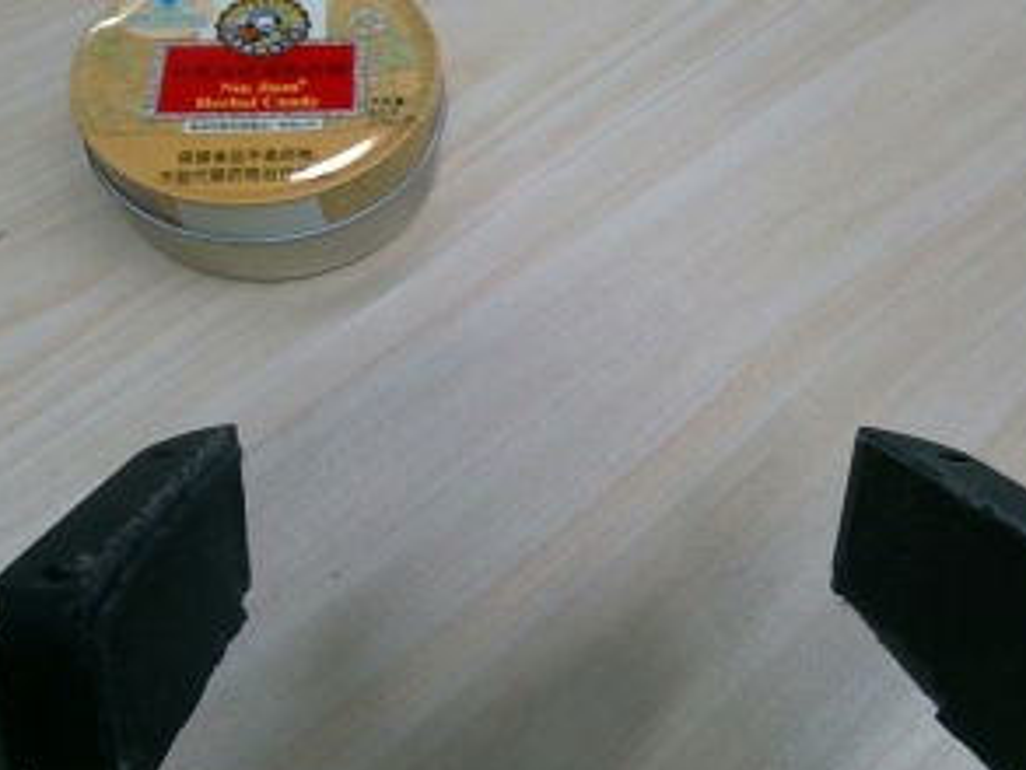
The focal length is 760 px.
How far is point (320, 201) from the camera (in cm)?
13.3
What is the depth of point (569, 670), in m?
0.123
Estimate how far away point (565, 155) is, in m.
0.168
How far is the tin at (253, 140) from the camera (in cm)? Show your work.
Actual size ≈ 6.4 cm
Opposite edges: (85, 140), (439, 140)
Apparent size = 439 − 85 = 354 px
Depth = focal length × actual size / apparent size = 760 × 6.4 / 354 = 13.7 cm
